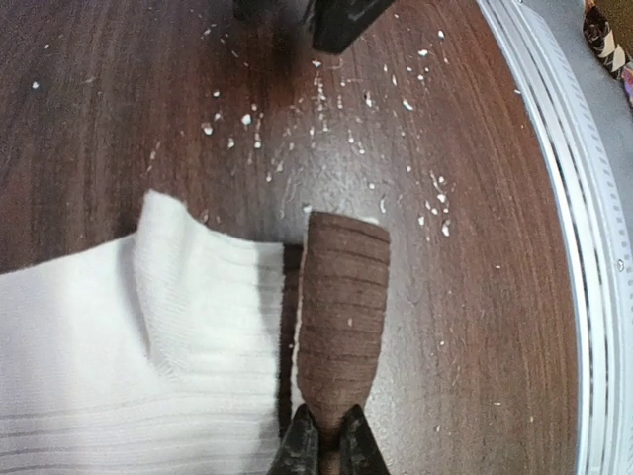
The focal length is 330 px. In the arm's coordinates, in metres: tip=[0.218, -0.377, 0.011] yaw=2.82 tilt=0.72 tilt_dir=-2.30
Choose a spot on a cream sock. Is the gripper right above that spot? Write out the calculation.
Cream sock: pixel (139, 340)
Spot straight below the gripper: (328, 420)
Error right in the picture ≈ -0.057 m
Error up in the picture ≈ 0.023 m
Picture right, in the arm's axes = (cos(yaw), sin(yaw)) = (cos(2.82), sin(2.82)) = (-0.949, 0.316)
Picture up, in the arm's axes = (-sin(yaw), cos(yaw)) = (-0.316, -0.949)
Move = error right × picture right + error up × picture up = -0.057 × (-0.949, 0.316) + 0.023 × (-0.316, -0.949) = (0.047, -0.040) m
Goal = tip + move = (0.218, -0.377) + (0.047, -0.040) = (0.265, -0.417) m
Length of the move = √(0.047² + (-0.040)²) = 0.062 m
Lined up (within 0.02 m)? 0.062 ≥ 0.02, so no
